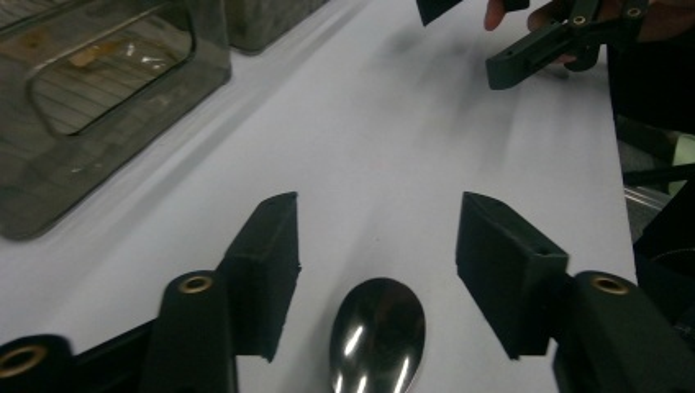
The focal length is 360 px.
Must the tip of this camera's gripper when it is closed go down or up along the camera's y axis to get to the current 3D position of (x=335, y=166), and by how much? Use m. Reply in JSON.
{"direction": "up", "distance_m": 0.024}

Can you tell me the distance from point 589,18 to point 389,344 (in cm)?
19.0

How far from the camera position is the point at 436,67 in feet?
0.923

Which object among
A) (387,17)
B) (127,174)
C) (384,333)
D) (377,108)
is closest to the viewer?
(384,333)

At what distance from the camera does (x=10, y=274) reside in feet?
0.458

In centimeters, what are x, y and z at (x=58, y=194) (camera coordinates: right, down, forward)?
(-12.2, -0.1, 14.8)

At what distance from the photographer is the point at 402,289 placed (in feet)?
0.456

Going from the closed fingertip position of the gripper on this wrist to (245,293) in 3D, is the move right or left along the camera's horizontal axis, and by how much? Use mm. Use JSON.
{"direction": "left", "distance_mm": 30}

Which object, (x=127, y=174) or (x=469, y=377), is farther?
(x=127, y=174)

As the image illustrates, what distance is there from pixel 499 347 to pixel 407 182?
94 mm

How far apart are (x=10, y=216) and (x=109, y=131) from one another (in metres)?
0.049

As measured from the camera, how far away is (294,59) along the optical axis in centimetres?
25.9

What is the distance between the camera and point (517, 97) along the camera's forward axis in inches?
10.70

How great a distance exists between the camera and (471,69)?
288mm

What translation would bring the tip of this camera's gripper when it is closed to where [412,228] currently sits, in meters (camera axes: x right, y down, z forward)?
(0.024, 0.009, 0.070)

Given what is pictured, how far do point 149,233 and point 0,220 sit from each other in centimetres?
5.1

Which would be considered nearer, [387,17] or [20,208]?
[20,208]

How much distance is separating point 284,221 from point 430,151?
15.6 cm

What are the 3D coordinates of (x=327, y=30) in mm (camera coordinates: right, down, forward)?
(-17, -137, 291)

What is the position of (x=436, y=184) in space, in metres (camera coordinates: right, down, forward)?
(0.051, -0.007, 0.204)

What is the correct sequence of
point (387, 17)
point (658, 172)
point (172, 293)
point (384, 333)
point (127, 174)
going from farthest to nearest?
point (658, 172)
point (387, 17)
point (127, 174)
point (384, 333)
point (172, 293)

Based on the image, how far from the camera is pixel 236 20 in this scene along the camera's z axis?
234 millimetres

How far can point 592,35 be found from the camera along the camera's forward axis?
0.183 metres

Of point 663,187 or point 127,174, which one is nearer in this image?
point 127,174

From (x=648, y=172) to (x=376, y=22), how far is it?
4.470 ft

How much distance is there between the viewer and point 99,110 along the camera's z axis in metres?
0.195

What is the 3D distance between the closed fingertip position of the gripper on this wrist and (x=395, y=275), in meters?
0.061
